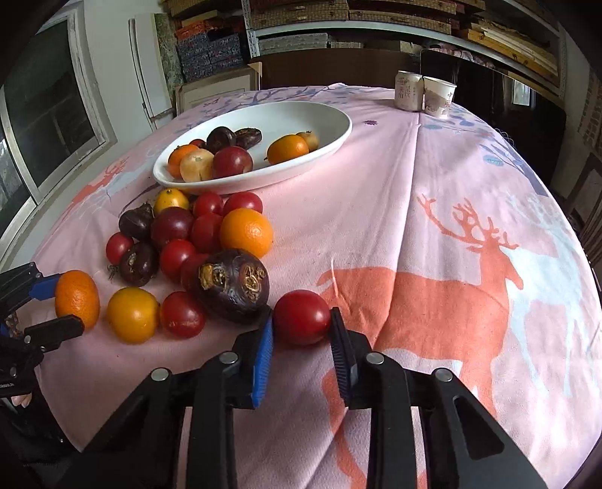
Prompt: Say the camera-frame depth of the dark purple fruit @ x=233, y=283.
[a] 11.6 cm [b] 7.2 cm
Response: a

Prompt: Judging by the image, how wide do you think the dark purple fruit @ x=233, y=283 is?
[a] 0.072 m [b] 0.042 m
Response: b

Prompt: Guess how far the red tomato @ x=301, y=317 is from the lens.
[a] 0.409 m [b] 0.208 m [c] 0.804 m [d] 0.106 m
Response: d

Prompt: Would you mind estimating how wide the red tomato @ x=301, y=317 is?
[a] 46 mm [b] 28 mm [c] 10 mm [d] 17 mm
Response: b

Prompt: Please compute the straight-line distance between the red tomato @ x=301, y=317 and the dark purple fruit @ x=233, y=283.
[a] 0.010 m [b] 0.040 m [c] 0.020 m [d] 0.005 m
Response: b

